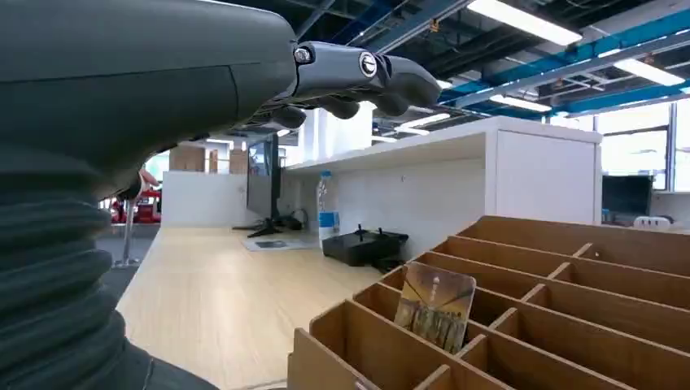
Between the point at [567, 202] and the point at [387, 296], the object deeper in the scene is the point at [567, 202].
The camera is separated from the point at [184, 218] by 62 inches.
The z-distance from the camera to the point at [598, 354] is 6 inches.
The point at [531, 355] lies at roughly 6 inches from the camera.
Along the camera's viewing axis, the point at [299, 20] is 140 inches out.
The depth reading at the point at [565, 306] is 8 inches.
